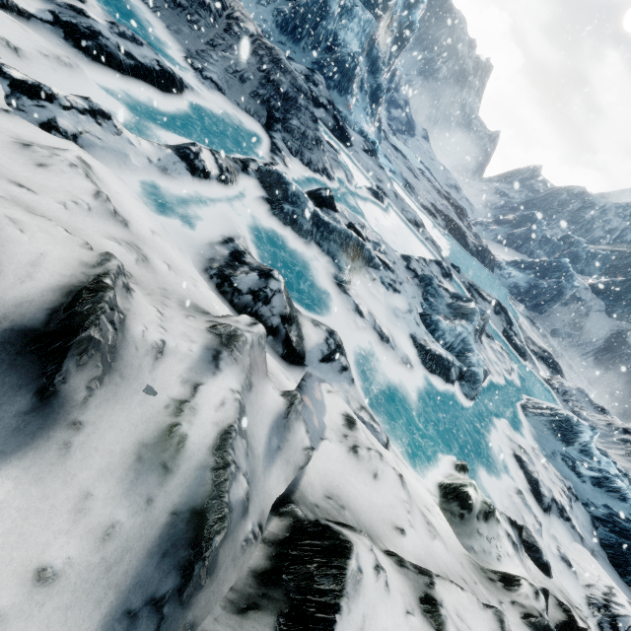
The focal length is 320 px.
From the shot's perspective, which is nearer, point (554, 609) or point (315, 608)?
point (315, 608)

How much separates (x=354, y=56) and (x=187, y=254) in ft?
74.2

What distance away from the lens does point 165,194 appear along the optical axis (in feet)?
17.3

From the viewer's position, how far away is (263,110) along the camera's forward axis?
9992 mm

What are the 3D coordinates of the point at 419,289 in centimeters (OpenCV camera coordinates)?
(360, -90, 1092)

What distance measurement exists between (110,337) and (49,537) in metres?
1.10

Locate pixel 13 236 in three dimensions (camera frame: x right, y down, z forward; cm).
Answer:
(-202, -53, 211)

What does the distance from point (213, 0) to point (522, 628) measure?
16.3 meters

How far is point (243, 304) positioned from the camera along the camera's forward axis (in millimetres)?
4492

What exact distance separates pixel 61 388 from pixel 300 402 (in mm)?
2026

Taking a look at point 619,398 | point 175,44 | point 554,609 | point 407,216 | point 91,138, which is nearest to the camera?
point 91,138

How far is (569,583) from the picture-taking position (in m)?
6.81

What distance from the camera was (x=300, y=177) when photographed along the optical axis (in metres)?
9.91

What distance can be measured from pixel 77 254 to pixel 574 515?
1256cm

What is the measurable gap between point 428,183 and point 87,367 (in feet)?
136

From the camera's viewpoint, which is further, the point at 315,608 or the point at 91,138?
the point at 91,138

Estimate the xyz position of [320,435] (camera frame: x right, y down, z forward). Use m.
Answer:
(0.07, 1.46, 3.85)

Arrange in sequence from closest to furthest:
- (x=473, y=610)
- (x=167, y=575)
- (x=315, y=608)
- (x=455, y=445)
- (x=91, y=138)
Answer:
(x=167, y=575) → (x=315, y=608) → (x=473, y=610) → (x=91, y=138) → (x=455, y=445)

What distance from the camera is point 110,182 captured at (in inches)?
167

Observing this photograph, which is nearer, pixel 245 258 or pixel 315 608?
pixel 315 608

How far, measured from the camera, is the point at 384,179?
18.2m

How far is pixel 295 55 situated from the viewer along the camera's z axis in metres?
20.0

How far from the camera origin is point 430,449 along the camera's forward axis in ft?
21.4
